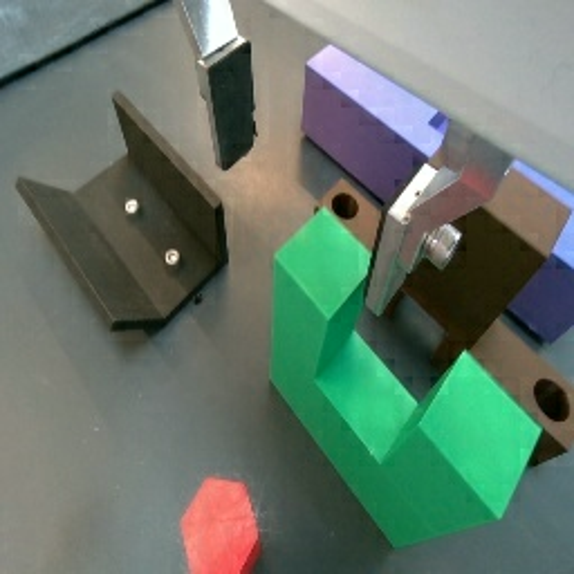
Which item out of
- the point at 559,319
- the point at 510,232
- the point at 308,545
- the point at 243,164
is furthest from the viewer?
the point at 243,164

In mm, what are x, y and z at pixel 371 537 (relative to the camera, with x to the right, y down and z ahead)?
(49, 102, 189)

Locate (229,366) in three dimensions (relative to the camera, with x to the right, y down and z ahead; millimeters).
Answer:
(-33, 39, 226)

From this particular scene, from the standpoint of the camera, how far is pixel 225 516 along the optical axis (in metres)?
0.101

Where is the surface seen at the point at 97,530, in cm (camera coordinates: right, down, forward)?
(-9.8, 9.8, 18.5)

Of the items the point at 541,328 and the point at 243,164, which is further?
the point at 243,164

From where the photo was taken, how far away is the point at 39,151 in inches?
11.81

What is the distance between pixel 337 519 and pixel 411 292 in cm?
10.8

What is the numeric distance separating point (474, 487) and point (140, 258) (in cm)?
22.3

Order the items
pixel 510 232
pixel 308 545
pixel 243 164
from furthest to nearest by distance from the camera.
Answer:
pixel 243 164
pixel 308 545
pixel 510 232

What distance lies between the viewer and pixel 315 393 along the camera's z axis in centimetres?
17.5

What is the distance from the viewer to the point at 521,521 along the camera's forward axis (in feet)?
0.638

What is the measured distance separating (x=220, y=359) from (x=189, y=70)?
244 mm

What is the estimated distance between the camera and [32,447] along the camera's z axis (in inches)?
7.90

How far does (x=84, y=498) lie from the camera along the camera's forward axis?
0.191 meters

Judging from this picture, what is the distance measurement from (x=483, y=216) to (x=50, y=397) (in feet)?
0.824

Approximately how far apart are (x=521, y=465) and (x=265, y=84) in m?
0.322

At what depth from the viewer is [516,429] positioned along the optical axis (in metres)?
0.115

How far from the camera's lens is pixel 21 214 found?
271 millimetres

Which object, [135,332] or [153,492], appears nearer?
[153,492]

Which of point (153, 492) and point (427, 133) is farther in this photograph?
point (427, 133)

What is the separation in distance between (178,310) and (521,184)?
20.3 centimetres

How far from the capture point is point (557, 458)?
0.209 meters
